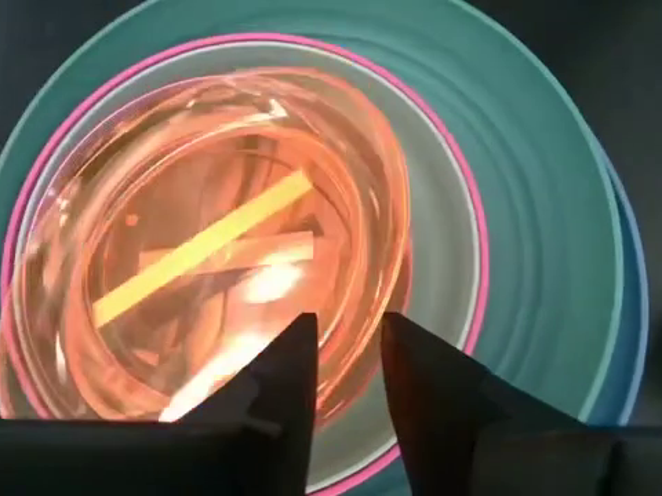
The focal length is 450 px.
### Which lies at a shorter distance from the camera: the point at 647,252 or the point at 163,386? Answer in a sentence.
Of the point at 647,252 and the point at 163,386, the lower depth value goes to the point at 163,386.

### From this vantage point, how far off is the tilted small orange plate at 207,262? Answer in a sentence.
From where the picture was taken, the tilted small orange plate at 207,262 is about 18.6 cm away.

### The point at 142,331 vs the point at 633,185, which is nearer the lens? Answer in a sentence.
Comparing how far the point at 142,331 and the point at 633,185 are from the camera, the nearer is the point at 142,331.

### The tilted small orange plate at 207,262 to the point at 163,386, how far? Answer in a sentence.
The tilted small orange plate at 207,262 and the point at 163,386 sit about 5.2 cm from each other.

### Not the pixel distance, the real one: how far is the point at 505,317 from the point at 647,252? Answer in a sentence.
A string stretched from the point at 505,317 to the point at 647,252 would measure 8.9 cm.

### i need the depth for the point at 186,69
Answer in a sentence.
The point at 186,69 sits 19.4 cm from the camera.

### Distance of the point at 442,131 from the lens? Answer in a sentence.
The depth of the point at 442,131 is 18.7 cm.

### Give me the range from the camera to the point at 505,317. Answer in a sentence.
The picture puts the point at 505,317 at a depth of 18.7 cm.

